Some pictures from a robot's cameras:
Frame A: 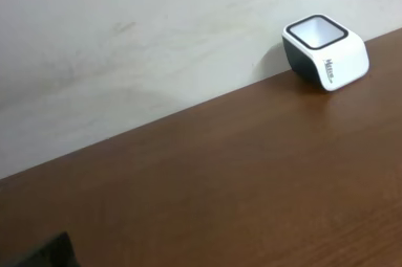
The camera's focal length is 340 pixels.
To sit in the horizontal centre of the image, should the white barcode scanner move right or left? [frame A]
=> left
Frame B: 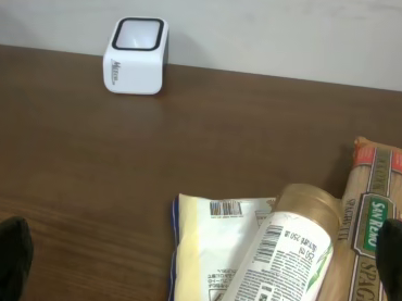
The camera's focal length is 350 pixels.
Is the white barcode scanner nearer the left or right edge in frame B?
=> left
